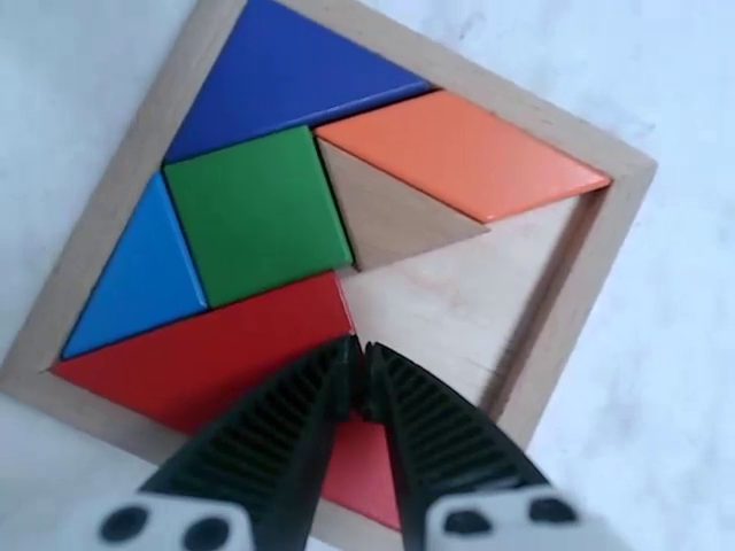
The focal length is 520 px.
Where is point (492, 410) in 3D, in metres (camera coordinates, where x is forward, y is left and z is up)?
(0.145, -0.032, -0.038)

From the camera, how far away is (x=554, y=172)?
0.474ft

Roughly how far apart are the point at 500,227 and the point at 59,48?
133 mm

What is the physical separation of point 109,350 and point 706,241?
17.3 cm

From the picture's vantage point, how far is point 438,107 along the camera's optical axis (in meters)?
0.142

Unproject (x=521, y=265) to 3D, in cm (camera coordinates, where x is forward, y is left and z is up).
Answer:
(14.8, -4.1, 0.3)

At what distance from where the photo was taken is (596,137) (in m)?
0.145

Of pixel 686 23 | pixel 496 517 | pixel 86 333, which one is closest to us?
pixel 496 517

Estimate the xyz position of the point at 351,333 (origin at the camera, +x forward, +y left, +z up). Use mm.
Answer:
(140, 7, -16)

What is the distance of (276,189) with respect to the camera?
5.42 inches

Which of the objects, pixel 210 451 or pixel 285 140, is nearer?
pixel 210 451

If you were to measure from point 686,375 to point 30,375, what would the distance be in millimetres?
183

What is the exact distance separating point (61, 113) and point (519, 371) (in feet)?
0.474

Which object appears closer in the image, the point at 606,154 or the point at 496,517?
the point at 496,517

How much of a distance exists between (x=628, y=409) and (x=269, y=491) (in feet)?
0.377

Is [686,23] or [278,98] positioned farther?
[686,23]

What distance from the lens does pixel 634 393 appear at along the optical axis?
154 millimetres

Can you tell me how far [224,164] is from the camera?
0.137m

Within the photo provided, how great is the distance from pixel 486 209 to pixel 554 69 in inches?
2.01

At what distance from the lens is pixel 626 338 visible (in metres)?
0.154

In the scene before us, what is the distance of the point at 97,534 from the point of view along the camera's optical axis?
72 mm

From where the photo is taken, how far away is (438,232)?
141 mm

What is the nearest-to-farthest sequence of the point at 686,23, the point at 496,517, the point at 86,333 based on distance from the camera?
1. the point at 496,517
2. the point at 86,333
3. the point at 686,23
